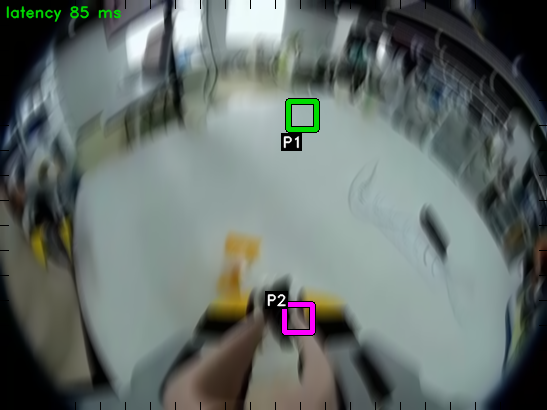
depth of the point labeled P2 7.5 cm
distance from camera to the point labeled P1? 51.2 cm
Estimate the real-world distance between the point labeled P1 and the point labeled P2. 56.8 cm
